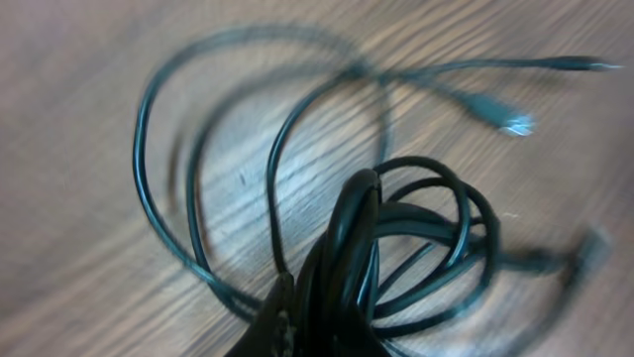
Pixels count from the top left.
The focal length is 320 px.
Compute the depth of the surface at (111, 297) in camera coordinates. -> 16.6 cm.
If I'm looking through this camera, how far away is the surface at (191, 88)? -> 19.2 cm.
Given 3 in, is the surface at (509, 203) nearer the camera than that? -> No.
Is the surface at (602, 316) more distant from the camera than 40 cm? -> No.
